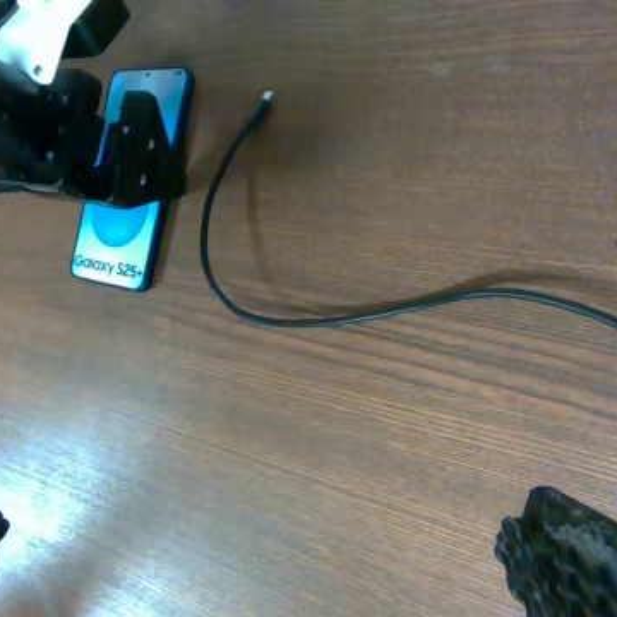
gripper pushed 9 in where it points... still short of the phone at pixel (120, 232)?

yep

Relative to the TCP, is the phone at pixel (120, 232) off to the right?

nope

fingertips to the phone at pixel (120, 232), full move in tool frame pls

left: 4.0 in; down: 1.8 in; forward: 12.2 in

